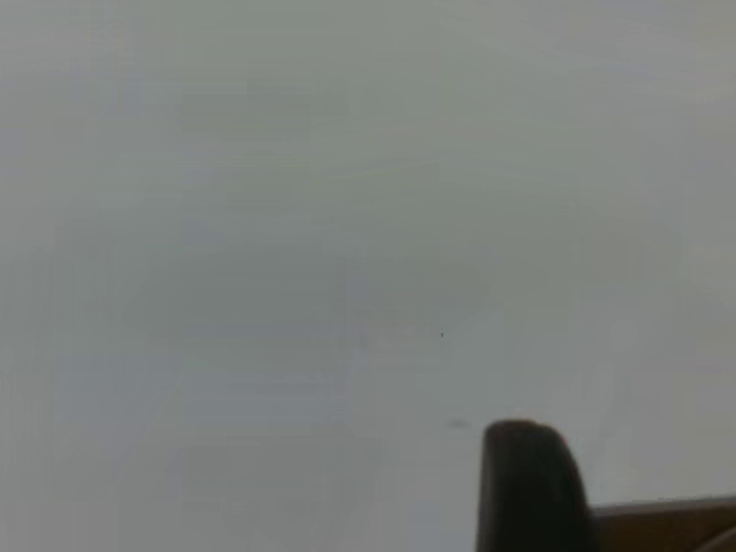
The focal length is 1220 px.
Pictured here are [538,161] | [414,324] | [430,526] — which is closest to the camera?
[430,526]

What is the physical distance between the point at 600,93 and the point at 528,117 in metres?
0.034

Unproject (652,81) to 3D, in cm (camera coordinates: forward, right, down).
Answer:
(53.7, 12.3, -8.5)

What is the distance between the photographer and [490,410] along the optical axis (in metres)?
0.474

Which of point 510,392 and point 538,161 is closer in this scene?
point 510,392

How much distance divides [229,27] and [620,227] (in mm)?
190

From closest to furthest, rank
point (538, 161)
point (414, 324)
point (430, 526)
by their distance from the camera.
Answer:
point (430, 526), point (414, 324), point (538, 161)

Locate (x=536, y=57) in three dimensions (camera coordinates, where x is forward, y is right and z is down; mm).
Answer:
(539, 74, -96)

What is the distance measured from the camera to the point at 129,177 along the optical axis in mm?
506

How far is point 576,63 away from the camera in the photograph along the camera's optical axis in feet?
1.768

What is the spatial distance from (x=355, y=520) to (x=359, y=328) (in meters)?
0.075

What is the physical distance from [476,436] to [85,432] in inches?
5.81

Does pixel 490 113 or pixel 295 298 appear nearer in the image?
pixel 295 298

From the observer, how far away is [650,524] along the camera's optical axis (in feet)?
4.433

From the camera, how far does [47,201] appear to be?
50.0 centimetres

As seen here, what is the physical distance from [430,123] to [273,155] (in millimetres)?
69

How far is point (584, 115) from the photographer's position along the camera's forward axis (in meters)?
0.528

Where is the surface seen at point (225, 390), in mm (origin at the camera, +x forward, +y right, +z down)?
(472, -55, 44)

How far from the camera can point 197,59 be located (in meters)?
0.530

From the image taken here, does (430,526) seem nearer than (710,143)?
Yes

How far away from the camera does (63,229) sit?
0.495 meters

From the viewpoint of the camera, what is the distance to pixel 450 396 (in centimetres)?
47.5

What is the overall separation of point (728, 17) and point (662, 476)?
0.703 ft
